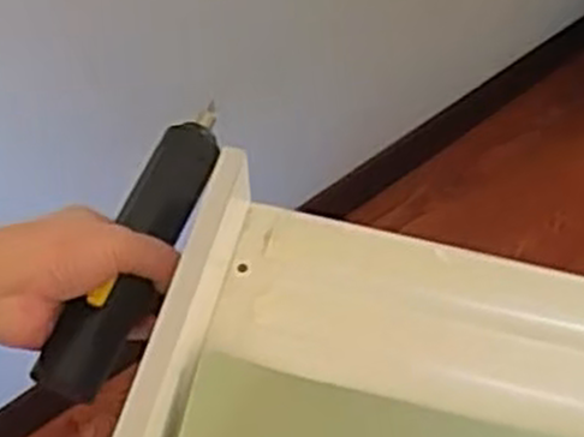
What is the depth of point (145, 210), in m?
0.497
